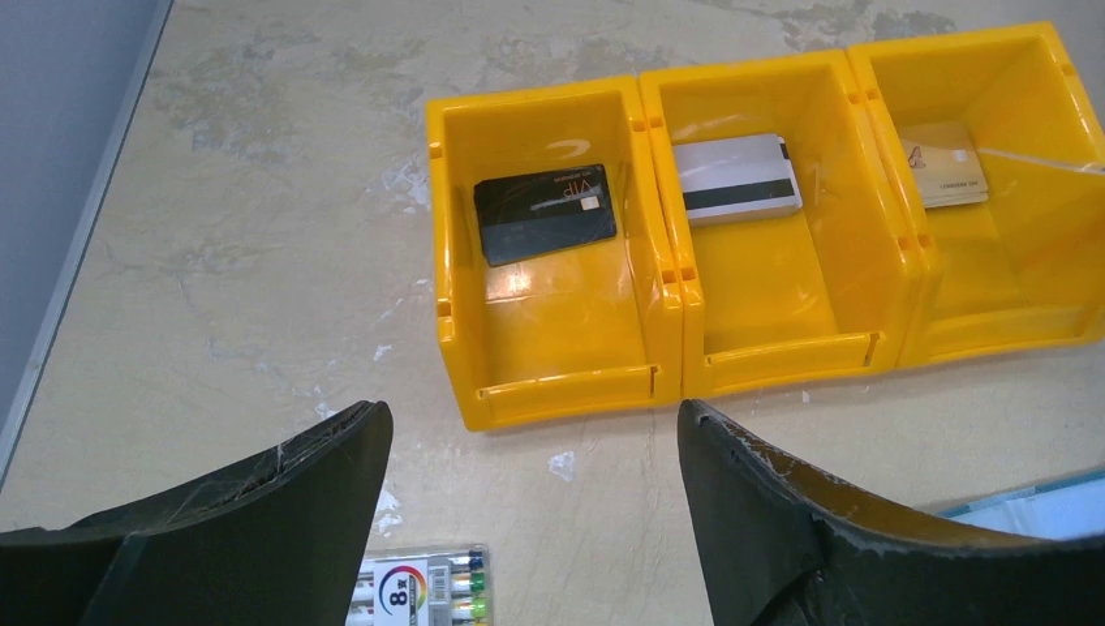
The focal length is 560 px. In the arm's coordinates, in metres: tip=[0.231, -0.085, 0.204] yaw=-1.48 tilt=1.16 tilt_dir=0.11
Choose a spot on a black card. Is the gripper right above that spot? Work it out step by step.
Black card: at (542, 211)
Where the gripper would land: (558, 466)
Offset right in the picture ≈ -0.010 m
Offset up in the picture ≈ 0.162 m
Picture right, in the arm's axes = (cos(yaw), sin(yaw)) = (cos(-1.48), sin(-1.48)) = (0.091, -0.996)
Picture up, in the arm's axes = (-sin(yaw), cos(yaw)) = (0.996, 0.091)
Move = offset right × picture right + offset up × picture up = -0.010 × (0.091, -0.996) + 0.162 × (0.996, 0.091) = (0.160, 0.025) m
Target = tip + move = (0.231, -0.085) + (0.160, 0.025) = (0.391, -0.060) m
Distance to move = √(0.160² + 0.025²) = 0.162 m
Lined up (within 0.02 m)? 0.162 ≥ 0.02, so no
